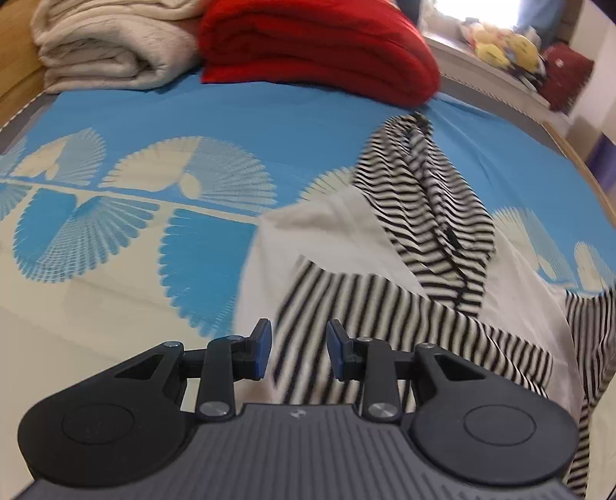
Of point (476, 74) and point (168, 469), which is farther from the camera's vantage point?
point (476, 74)

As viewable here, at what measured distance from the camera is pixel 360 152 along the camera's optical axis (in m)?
0.473

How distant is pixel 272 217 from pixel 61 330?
29.3 cm

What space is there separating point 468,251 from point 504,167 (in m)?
0.385

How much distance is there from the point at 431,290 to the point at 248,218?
242 millimetres

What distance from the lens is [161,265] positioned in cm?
29.9

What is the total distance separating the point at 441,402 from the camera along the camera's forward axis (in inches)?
2.32

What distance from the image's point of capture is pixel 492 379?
0.064 metres

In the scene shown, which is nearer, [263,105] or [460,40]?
[263,105]

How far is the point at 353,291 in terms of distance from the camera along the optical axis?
304 millimetres

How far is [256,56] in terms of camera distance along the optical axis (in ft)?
1.776

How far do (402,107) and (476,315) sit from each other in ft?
1.812

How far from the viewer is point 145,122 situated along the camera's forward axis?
1.514 feet

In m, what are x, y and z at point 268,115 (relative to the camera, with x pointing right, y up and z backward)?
(-0.063, 0.273, -0.508)

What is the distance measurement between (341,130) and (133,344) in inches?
19.26

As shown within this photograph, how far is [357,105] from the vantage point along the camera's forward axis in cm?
58.7

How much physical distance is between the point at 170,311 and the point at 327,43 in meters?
0.589

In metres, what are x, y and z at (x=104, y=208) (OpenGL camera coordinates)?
(-0.278, 0.068, -0.334)

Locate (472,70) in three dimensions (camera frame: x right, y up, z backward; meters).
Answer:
(0.723, 0.784, -0.861)

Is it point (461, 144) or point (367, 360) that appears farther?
point (461, 144)

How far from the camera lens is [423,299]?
1.007 ft

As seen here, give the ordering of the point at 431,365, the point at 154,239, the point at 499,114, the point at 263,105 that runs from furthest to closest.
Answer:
the point at 499,114, the point at 263,105, the point at 154,239, the point at 431,365

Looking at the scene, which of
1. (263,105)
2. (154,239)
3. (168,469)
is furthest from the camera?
(263,105)
